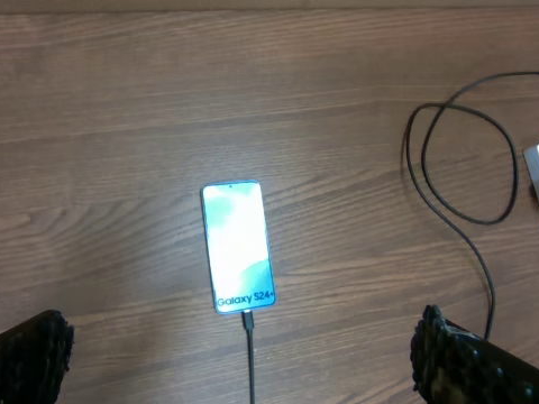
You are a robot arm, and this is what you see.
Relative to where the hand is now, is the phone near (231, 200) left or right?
left
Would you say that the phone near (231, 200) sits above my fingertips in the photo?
yes
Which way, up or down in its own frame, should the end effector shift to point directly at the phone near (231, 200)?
down
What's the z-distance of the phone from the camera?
18.2 inches
